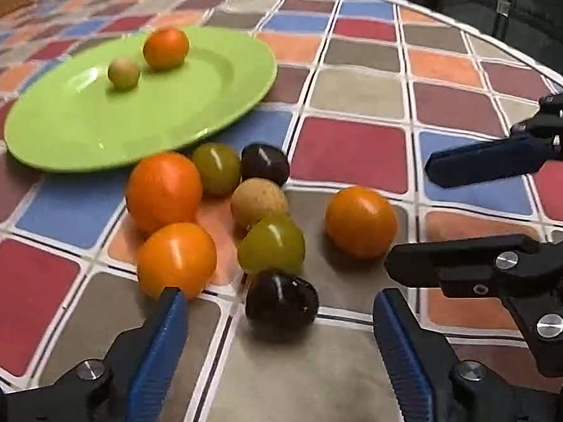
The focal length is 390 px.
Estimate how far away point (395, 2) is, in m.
0.457
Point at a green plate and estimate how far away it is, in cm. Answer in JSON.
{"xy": [81, 132], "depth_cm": 25.5}
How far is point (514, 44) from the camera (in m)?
1.109
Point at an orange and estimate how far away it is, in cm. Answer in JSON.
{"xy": [166, 48], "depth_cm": 30.0}
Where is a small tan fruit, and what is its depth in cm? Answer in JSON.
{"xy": [123, 74], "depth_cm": 28.1}
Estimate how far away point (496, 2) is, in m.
1.090
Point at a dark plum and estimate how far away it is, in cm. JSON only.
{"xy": [281, 297], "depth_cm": 13.5}
